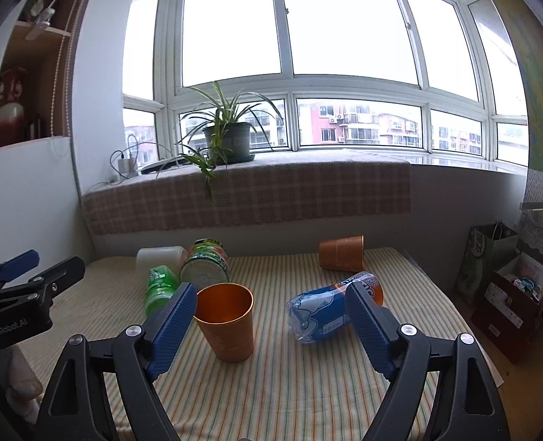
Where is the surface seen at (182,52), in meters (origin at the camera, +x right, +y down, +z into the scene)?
(-0.520, -0.989, 0.966)

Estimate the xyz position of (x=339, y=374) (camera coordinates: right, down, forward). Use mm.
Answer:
(77, 174, 202)

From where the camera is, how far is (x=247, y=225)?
517 mm

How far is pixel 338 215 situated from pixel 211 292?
13.80 inches

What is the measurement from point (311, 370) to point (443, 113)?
164.7 centimetres

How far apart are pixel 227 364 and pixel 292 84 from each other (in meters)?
1.226

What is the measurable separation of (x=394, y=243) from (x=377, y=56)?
3.957 ft

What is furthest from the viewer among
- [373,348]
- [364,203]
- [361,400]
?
[364,203]

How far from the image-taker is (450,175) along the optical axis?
0.460m

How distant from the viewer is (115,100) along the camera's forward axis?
0.619 m

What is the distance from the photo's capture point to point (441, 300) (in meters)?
0.272

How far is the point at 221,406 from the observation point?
0.171 m

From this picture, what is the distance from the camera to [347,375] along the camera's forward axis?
199mm

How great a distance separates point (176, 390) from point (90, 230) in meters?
0.596

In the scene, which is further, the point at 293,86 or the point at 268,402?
the point at 293,86

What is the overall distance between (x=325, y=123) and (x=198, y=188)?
36.73 inches

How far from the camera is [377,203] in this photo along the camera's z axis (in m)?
0.489

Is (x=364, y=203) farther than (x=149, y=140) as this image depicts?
No

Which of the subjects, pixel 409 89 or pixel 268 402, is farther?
pixel 409 89

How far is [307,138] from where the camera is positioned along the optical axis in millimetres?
1184

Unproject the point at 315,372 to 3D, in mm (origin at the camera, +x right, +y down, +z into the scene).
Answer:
(51, 173, 210)

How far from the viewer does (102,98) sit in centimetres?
54.4

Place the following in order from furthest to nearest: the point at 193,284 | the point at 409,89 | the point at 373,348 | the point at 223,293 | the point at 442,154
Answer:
1. the point at 442,154
2. the point at 409,89
3. the point at 193,284
4. the point at 223,293
5. the point at 373,348
